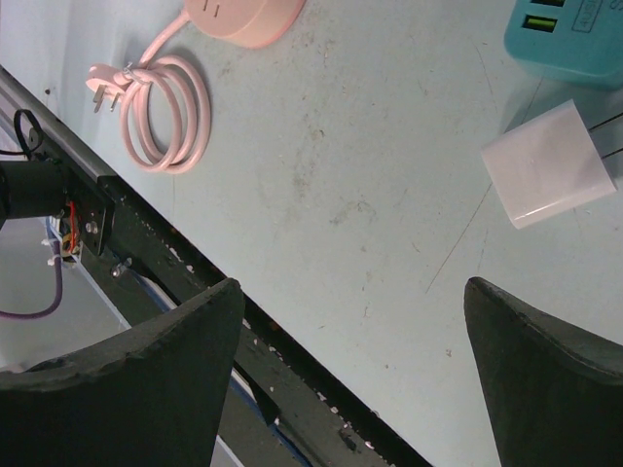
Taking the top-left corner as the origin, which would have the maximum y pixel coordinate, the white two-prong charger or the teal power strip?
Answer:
the white two-prong charger
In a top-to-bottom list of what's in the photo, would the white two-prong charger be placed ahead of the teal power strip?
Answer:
no
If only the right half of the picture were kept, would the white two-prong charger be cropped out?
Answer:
no
